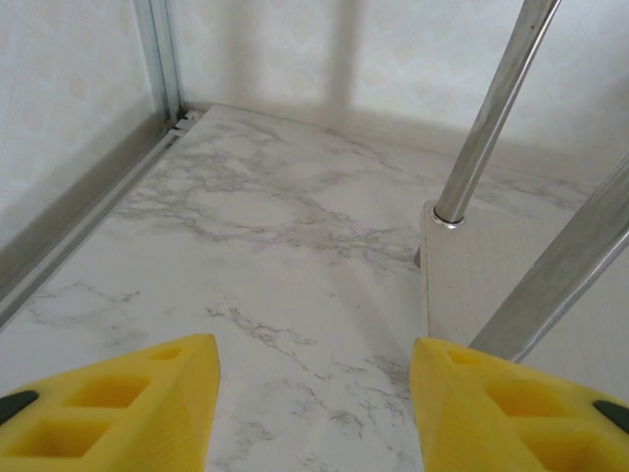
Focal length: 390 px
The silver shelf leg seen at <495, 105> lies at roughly 11 in from the camera.
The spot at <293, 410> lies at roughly 11 in from the camera.
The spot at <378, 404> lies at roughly 12 in from the camera.
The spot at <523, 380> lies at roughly 3 in from the camera.
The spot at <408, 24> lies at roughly 17 in from the camera.
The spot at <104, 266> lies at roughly 14 in from the camera.
